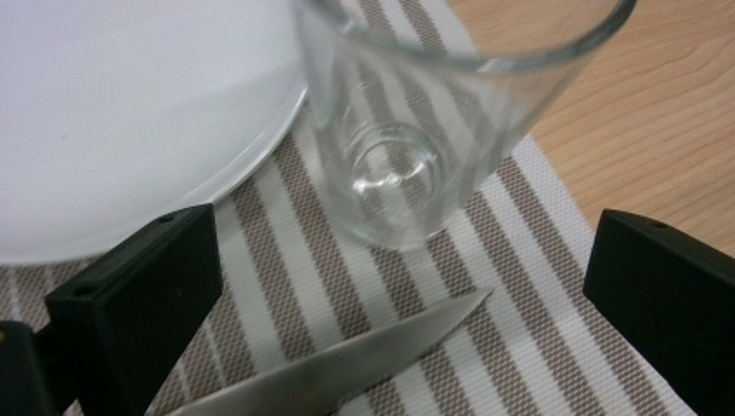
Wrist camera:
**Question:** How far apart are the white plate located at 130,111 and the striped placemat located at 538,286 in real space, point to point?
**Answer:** 191mm

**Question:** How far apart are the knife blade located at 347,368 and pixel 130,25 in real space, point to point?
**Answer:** 188mm

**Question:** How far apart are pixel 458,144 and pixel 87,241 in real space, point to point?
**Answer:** 149mm

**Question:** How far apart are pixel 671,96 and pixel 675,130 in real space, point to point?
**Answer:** 21mm

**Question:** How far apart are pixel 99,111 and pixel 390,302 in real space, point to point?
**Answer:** 152mm

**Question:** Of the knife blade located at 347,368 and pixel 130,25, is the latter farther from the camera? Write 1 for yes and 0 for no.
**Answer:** 1

